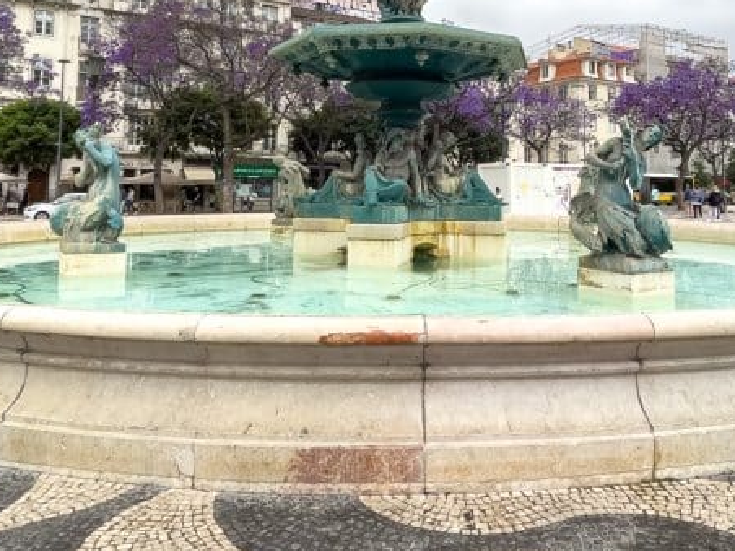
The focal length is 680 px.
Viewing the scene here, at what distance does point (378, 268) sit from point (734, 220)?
3239 cm

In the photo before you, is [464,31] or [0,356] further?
[464,31]

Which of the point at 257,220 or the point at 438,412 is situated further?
the point at 257,220

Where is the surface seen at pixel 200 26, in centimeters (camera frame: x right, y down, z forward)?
(-723, -1097, 2896)

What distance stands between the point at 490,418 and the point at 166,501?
1.63m

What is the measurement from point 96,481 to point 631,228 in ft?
15.1

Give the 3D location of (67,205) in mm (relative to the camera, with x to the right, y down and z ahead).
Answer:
(-3451, -887, 8212)

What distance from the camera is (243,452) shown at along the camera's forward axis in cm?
372

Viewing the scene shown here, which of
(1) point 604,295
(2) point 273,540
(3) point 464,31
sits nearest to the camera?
(2) point 273,540

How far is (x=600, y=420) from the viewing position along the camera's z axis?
12.2 feet

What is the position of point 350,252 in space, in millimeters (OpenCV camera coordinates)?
(-176, -335, 8298)

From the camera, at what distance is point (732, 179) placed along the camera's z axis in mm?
55079

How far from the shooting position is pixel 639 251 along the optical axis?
613 cm

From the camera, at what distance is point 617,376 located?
3741 millimetres

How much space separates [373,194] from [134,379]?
4.93 m

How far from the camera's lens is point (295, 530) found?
3.30 metres

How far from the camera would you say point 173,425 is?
152 inches

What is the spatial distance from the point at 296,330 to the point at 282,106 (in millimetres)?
39239

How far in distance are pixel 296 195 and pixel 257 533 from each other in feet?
23.1

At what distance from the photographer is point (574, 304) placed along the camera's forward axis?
6.09 m

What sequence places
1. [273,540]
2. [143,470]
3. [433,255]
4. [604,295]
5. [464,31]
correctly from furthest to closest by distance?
[433,255]
[464,31]
[604,295]
[143,470]
[273,540]

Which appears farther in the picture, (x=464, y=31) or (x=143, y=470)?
(x=464, y=31)

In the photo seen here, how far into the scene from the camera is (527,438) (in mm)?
3650
